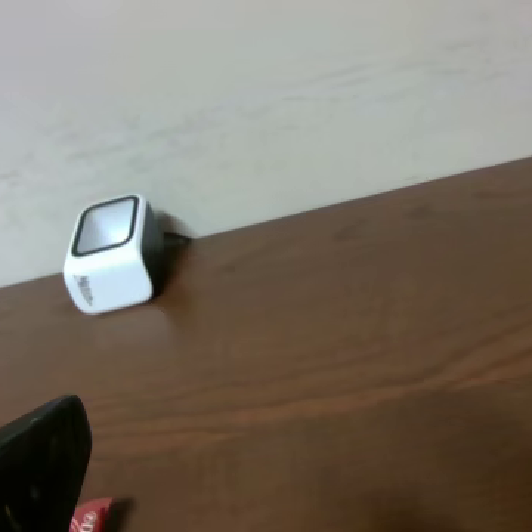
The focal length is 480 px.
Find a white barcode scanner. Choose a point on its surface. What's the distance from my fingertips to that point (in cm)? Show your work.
Where the fingertips would meet: pixel (324, 440), depth ≈ 9.5 cm
White barcode scanner: pixel (111, 254), depth ≈ 48.3 cm
Forward = object depth - fingertip depth = 48.3 - 9.5 = 38.8 cm
Right of the fingertips ≈ -21.6 cm
Down from the fingertips ≈ -4.4 cm
Straight-line distance = √(forward² + right² + down²) = √(38.8² + (-21.6)² + (-4.4)²) = 44.6 cm
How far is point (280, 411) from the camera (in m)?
0.33
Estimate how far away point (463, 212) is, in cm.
50.9
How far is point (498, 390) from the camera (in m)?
0.30
